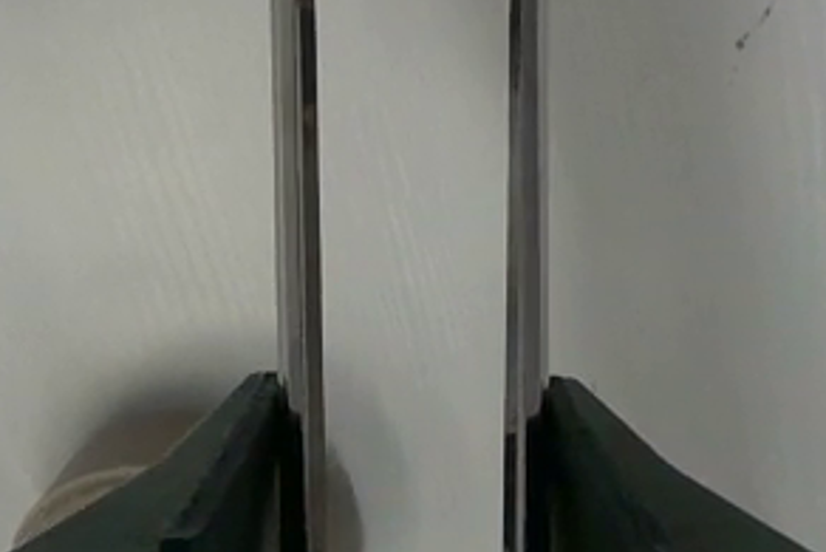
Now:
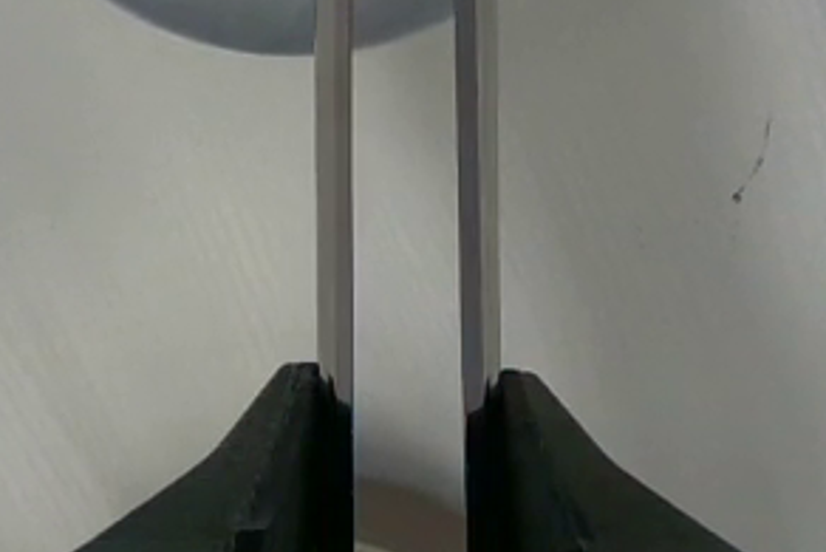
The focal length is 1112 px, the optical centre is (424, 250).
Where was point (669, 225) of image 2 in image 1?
[672, 62]
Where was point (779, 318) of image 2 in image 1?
[758, 165]
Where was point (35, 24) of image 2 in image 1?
out of view
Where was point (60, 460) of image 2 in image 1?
[43, 226]
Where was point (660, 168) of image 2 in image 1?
[673, 6]
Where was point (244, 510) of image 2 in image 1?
on the gripper
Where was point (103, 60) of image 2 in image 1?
out of view
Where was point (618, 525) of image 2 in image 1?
on the gripper
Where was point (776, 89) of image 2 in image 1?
out of view
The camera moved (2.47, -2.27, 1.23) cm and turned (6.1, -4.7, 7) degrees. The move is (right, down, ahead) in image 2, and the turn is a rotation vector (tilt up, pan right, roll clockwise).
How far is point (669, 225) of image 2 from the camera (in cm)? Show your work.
Match in image 1: (672, 62)
Lens distortion: small
Without the rotation = (672, 62) rotated by (-6.1, 4.7, -7) degrees = (747, 145)
Shift in y = 145 − 225 = -80 px
Pixels from centre = 145 − 250 = -105 px
Depth = (focal length × move down − pixels from centre × move ahead) / shift = (1112 × (-2.27) − (-105) × 1.23) / (-80) = (-2524.24 − (-129.15)) / (-80) = -2395.09 / (-80) = 29.9 cm
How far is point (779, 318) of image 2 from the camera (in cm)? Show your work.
Match in image 1: (758, 165)
Lens distortion: small
Without the rotation = (758, 165) rotated by (-6.1, 4.7, -7) degrees = (852, 236)
Shift in y = 236 − 318 = -82 px
Pixels from centre = 236 − 250 = -14 px
Depth = (focal length × move down − pixels from centre × move ahead) / shift = (1112 × (-2.27) − (-14) × 1.23) / (-82) = (-2524.24 − (-17.22)) / (-82) = -2507.02 / (-82) = 30.6 cm
